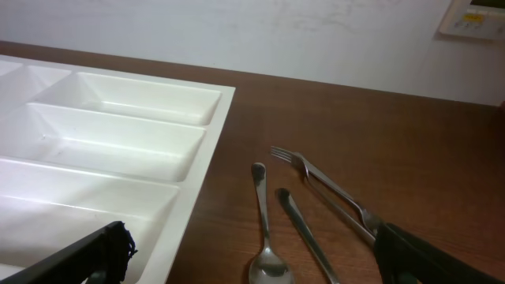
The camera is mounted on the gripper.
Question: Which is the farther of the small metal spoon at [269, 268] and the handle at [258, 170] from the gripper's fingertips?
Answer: The handle

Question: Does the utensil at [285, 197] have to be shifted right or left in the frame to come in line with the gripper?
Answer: Left

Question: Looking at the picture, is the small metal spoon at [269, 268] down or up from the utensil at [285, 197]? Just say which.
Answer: Down

